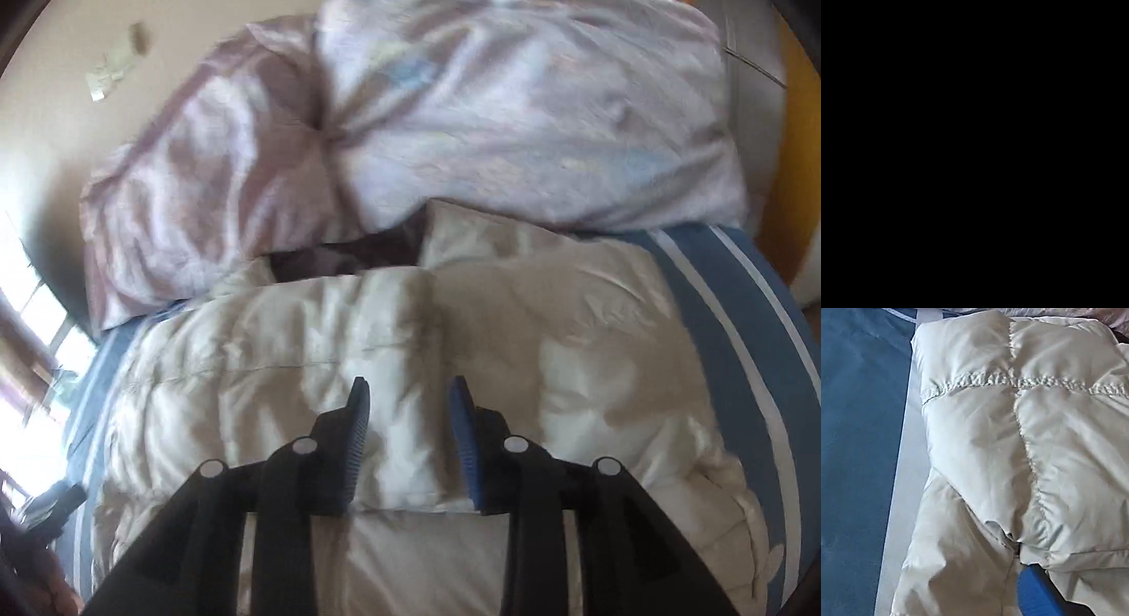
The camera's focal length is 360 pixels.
the spot at pixel (1009, 365)/the cream puffer jacket near (1095, 469) farther from lens	the spot at pixel (1009, 365)
true distance the cream puffer jacket near (1095, 469) to the spot at pixel (1063, 337)	0.112 m
the spot at pixel (978, 610) z-depth	0.153 m
Euclidean the spot at pixel (1078, 494)–the spot at pixel (978, 610)	0.073 m
the spot at pixel (1032, 408) camera depth	0.200 m
